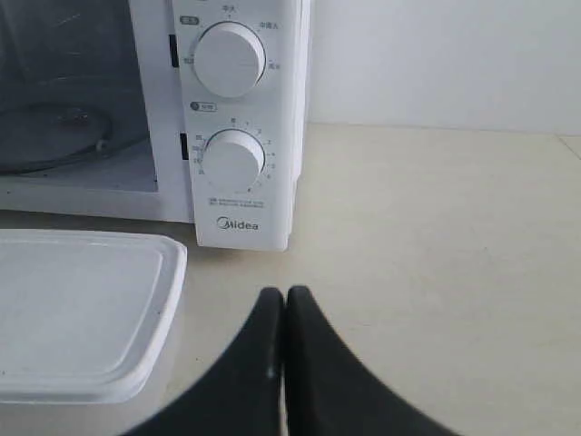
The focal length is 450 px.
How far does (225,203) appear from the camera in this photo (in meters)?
0.363

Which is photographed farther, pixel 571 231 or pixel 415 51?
pixel 415 51

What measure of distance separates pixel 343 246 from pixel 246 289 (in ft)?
0.348

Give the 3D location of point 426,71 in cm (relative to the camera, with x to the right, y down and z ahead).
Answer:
(18.6, -17.3, 60.9)

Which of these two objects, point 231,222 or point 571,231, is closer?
point 231,222

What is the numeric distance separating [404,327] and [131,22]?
0.302 m

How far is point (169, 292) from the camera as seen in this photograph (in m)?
0.294

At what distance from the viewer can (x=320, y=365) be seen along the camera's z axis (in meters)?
0.079

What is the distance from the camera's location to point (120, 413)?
28.5cm

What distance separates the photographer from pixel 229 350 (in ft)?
0.276

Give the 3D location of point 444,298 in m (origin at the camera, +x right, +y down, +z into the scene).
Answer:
(0.129, 0.083, 0.374)

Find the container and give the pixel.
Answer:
(82, 313)

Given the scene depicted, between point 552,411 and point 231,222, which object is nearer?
point 552,411

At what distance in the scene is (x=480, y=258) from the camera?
418 millimetres

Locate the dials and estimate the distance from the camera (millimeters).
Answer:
[231, 158], 325 millimeters

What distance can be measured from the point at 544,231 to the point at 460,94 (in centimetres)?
24.6

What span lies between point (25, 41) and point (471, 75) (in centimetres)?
57.1

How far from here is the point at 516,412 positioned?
291mm

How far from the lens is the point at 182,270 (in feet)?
1.032
